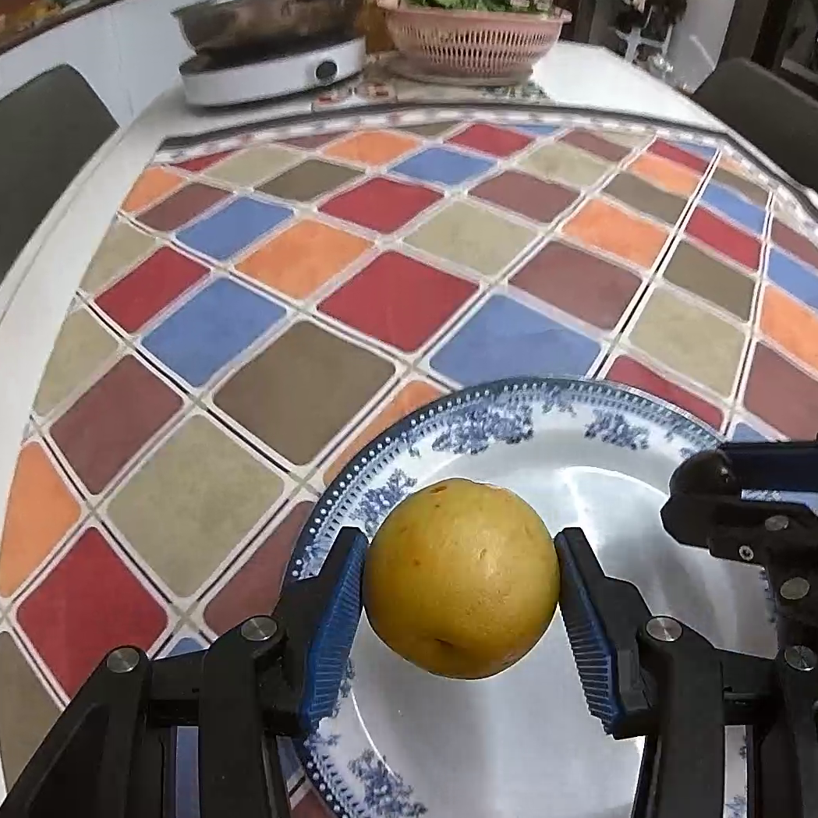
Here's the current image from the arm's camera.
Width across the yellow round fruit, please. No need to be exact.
4 cm.
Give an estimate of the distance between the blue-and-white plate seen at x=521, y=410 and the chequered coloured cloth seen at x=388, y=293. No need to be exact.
11 cm.
